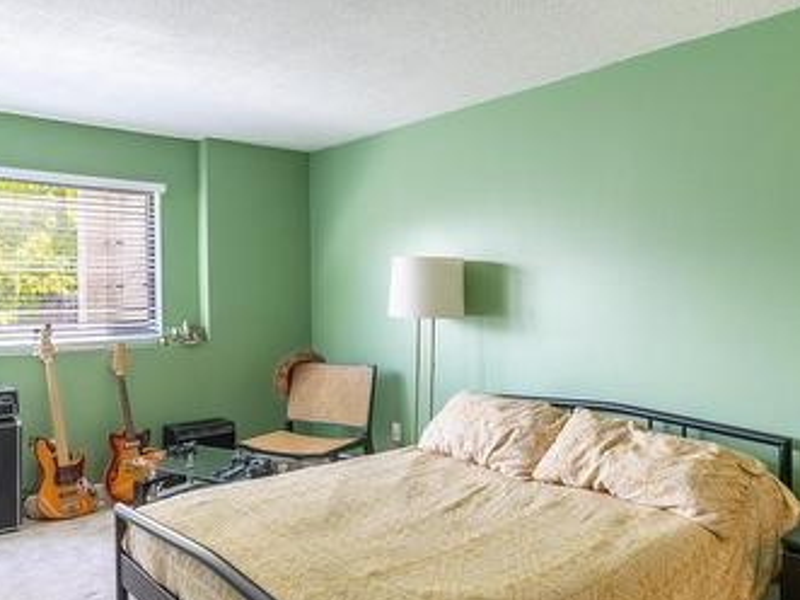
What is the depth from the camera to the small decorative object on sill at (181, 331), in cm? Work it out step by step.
Edge pixels: (161, 336), (207, 338)
Actual size parallel to the image plane ≈ 33.3 cm
Size in the image = √((207 - 161)² + (338 - 336)²) = 46 px
Focal length ≈ 670 px
Depth = focal length × actual size / size in the image = 670 × 33.3 / 46 = 485.0 cm
